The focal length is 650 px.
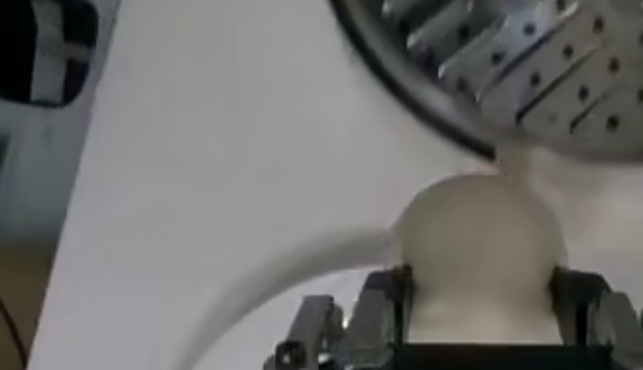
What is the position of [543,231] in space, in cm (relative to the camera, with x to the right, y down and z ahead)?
(8.2, 1.8, 23.3)

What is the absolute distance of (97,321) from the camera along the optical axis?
0.498 m

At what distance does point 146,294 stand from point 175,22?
200mm

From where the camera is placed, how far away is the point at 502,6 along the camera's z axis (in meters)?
0.343

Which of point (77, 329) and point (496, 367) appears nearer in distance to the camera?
point (496, 367)

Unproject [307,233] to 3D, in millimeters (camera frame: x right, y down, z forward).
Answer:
(-8, 35, 492)

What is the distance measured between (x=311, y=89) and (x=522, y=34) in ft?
0.648

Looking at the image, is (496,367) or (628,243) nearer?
(496,367)

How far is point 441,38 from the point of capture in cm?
34.5

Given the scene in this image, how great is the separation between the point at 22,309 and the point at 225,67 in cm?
94.3

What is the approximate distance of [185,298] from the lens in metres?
0.495

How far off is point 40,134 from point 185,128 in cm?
61.1

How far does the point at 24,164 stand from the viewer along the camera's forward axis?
3.428 ft

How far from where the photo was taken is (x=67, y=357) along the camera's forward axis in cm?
49.7

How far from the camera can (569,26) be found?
0.340 metres

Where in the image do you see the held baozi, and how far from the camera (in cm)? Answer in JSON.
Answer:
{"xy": [476, 252], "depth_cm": 23.2}

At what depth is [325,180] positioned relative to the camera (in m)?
0.495

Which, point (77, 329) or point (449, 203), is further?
point (77, 329)
